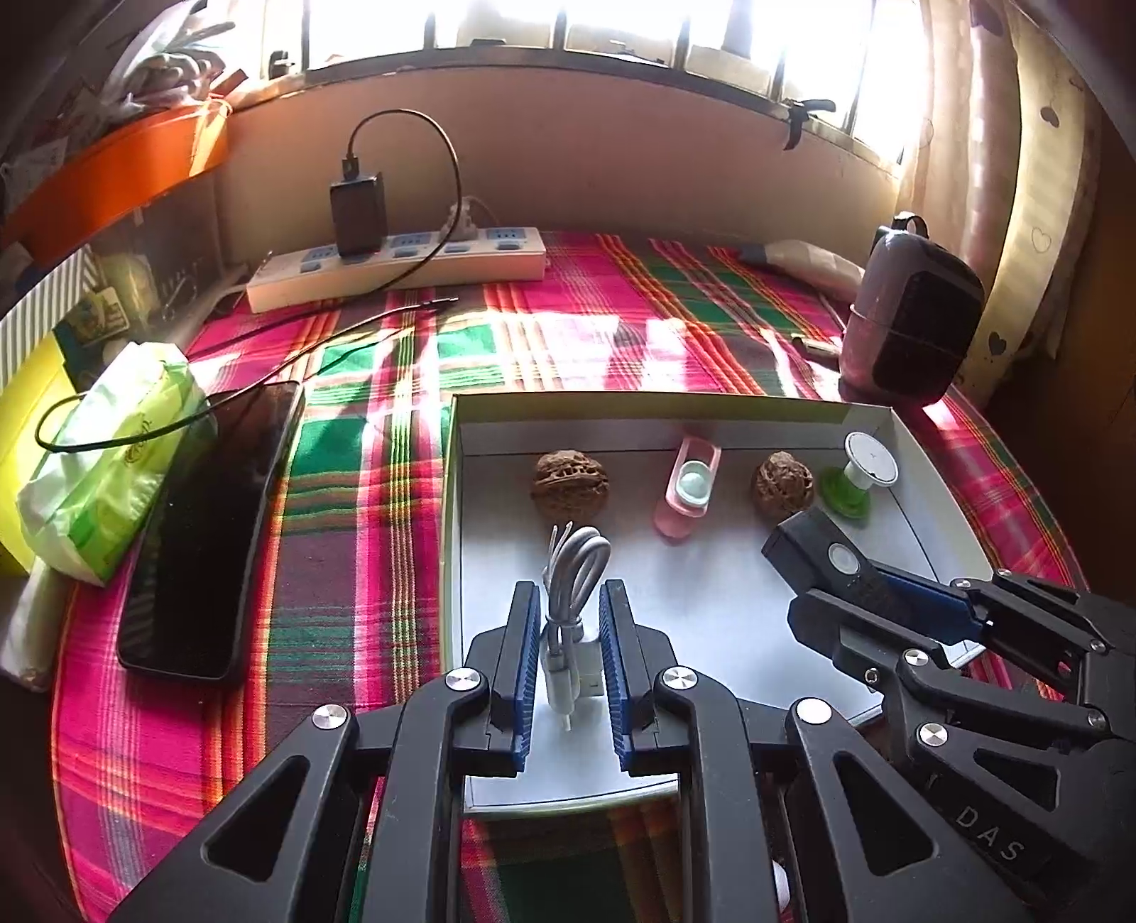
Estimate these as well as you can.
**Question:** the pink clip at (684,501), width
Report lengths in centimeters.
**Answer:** about 1.8 cm

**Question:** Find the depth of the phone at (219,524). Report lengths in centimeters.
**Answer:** about 14.3 cm

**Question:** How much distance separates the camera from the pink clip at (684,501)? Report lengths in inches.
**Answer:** about 6.2 in

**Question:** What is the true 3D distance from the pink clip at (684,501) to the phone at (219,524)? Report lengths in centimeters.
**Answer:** about 19.4 cm

